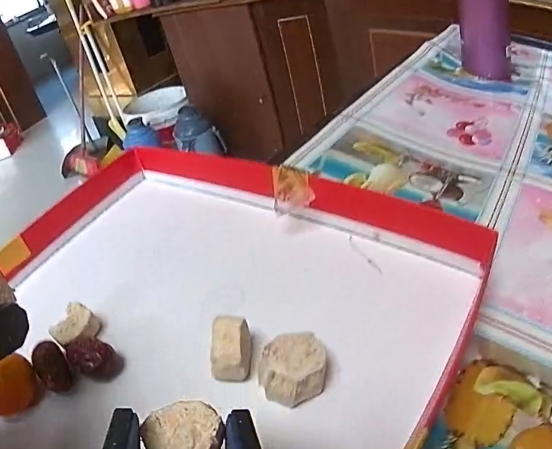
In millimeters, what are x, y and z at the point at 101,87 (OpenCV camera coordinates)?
(-787, -675, 1956)

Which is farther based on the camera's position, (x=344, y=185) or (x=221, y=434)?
(x=344, y=185)

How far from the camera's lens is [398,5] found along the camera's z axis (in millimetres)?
1206

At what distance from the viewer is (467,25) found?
0.444m

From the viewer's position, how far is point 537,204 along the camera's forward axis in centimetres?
27.3

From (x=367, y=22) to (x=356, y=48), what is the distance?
10.9 cm

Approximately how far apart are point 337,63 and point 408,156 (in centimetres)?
124.3

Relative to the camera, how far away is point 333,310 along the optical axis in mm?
209

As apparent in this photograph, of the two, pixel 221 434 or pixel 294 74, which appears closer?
pixel 221 434

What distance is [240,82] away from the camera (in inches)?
60.40

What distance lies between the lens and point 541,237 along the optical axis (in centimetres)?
24.8

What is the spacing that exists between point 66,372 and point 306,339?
0.112 meters

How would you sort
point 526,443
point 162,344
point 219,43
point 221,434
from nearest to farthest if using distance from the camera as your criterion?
point 221,434 < point 526,443 < point 162,344 < point 219,43

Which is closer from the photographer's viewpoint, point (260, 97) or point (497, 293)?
point (497, 293)

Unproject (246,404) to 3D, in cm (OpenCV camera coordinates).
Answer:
(-1.0, 7.2, 17.2)

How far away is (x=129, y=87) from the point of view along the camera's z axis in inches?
77.68

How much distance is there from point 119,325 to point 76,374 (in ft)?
0.115

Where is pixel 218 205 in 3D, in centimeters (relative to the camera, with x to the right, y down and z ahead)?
(-3.7, -1.2, 29.1)

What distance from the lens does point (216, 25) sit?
4.644ft

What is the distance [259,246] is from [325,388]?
0.327 feet

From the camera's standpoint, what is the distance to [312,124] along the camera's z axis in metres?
1.599

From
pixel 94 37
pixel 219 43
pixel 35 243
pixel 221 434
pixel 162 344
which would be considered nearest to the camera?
pixel 221 434

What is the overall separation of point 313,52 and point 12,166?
2149 mm
